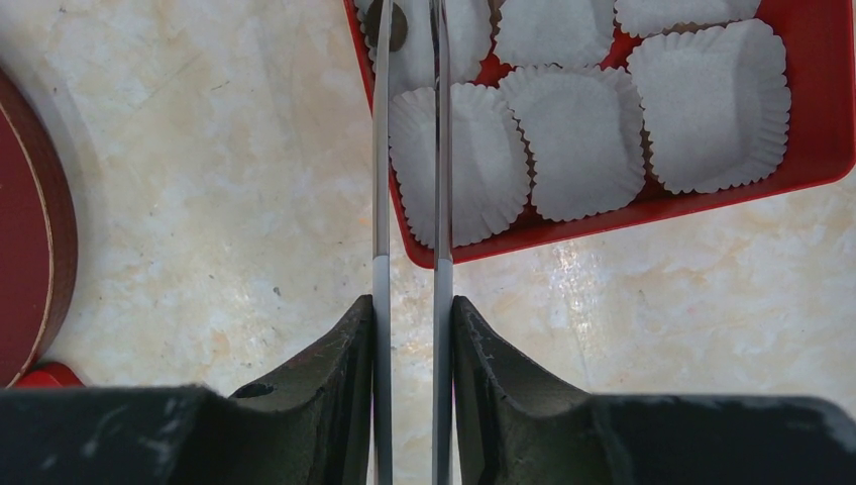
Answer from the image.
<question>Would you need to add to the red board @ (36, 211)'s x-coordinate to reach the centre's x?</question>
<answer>yes</answer>
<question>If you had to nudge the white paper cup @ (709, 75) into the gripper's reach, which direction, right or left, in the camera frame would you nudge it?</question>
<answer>left</answer>
